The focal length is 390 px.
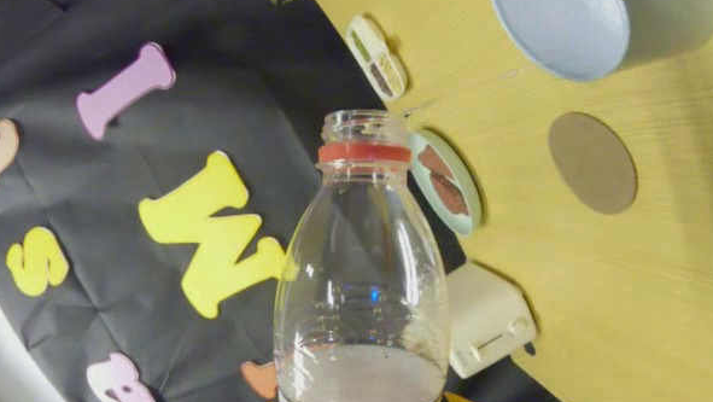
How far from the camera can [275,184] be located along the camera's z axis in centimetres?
85.7

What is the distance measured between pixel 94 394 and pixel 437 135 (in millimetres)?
1292

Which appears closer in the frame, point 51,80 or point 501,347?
point 501,347

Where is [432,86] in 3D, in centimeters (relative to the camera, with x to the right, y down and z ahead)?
(10.4, -18.5, 52.5)

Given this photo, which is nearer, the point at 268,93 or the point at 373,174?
the point at 373,174

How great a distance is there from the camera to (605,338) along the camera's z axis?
393 millimetres

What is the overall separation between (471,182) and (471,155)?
53mm

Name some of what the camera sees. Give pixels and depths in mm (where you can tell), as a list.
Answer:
- round brown coaster (591, 163): 306 mm
- clear plastic bottle (361, 341)
- light blue mug (577, 5): 124 mm

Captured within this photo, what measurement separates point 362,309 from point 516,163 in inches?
15.20

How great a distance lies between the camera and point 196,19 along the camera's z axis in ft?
2.79

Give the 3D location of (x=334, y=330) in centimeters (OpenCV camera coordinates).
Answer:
(-0.6, 4.0, 10.3)

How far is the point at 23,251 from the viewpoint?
2.949 ft

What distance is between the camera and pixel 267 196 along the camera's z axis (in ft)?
2.82

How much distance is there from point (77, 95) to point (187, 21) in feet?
1.25

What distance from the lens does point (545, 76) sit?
30.6 centimetres

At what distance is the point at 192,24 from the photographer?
2.794ft

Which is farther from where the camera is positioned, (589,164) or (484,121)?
(484,121)

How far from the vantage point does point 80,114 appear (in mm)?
862
